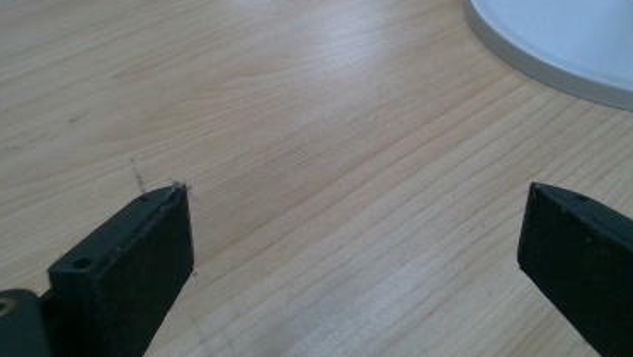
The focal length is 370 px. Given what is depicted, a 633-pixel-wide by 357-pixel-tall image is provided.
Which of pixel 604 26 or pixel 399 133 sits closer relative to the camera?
pixel 399 133

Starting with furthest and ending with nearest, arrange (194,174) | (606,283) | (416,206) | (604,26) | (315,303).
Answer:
(604,26) → (194,174) → (416,206) → (315,303) → (606,283)

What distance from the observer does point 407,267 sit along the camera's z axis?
0.489 ft

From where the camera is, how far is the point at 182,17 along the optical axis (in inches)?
10.95

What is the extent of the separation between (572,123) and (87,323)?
219mm

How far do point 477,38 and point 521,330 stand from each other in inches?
7.16

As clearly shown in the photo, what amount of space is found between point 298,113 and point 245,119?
0.030 m

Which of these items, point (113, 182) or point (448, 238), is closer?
point (448, 238)

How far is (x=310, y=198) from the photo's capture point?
0.172m

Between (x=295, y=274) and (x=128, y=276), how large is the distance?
9.1 cm

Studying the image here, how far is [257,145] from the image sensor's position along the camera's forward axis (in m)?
0.194

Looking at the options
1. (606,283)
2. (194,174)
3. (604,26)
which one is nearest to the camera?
(606,283)

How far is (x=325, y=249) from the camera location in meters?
0.157

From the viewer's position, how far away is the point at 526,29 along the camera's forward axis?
0.735 ft

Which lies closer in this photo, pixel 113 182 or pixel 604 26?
pixel 113 182

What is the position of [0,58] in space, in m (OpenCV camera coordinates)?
(-0.230, -0.087, 0.264)

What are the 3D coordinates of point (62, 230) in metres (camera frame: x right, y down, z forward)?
(-0.121, 0.025, 0.172)

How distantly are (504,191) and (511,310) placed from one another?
54 mm

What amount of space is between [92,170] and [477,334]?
0.644 ft

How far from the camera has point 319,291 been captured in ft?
0.479

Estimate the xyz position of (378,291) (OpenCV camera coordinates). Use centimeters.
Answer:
(2.4, 4.4, 14.4)

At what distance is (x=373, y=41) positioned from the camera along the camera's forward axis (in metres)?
0.243

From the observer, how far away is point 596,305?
7.1cm
